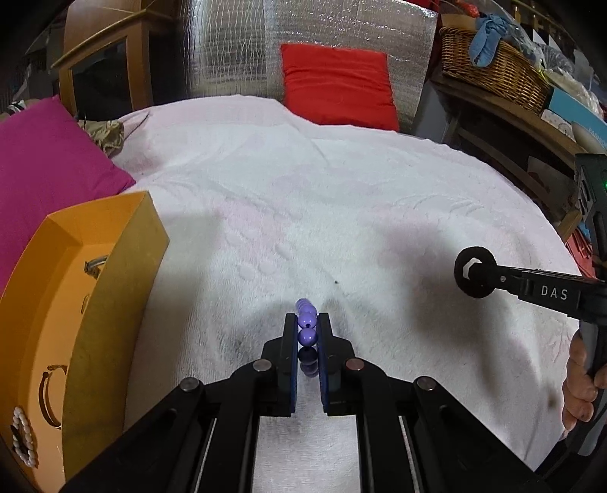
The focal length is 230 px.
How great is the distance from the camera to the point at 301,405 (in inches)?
4.90

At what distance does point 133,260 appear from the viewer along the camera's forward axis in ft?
0.47

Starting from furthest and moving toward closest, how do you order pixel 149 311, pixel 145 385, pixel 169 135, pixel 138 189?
pixel 169 135 → pixel 138 189 → pixel 149 311 → pixel 145 385

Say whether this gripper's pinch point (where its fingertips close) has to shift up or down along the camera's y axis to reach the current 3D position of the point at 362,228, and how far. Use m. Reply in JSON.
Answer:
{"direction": "up", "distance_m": 0.069}

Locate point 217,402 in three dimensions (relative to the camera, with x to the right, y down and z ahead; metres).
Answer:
(-0.028, 0.046, 0.062)

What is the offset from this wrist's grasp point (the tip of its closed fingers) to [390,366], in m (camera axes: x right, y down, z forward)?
(0.062, 0.040, 0.015)

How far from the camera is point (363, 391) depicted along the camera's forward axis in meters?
0.06

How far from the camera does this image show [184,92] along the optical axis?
66.3 centimetres

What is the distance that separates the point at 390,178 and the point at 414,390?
32.5cm

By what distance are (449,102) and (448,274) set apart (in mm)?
1106

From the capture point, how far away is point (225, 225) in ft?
0.74

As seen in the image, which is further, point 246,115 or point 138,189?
point 246,115

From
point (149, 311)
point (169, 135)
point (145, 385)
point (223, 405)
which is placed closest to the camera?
point (223, 405)

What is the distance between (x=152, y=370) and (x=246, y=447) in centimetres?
13.1

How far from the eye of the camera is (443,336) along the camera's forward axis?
0.16 m

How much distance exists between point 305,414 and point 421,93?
1.14 m

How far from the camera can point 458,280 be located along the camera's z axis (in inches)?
6.38

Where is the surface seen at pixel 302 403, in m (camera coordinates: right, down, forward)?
(-0.001, 0.088, 0.126)

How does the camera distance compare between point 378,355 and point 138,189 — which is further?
point 138,189

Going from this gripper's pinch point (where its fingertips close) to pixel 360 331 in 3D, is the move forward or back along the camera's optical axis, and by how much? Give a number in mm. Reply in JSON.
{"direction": "forward", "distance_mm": 35}

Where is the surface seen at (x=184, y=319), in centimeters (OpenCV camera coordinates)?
(-9.0, 4.5, 15.7)

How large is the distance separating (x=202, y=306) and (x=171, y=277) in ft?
0.15

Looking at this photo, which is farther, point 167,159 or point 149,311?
point 167,159

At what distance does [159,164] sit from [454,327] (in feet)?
1.78

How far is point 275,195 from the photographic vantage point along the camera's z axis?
0.886 ft

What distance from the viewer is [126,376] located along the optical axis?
0.12 m

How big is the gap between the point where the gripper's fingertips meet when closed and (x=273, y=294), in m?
0.06
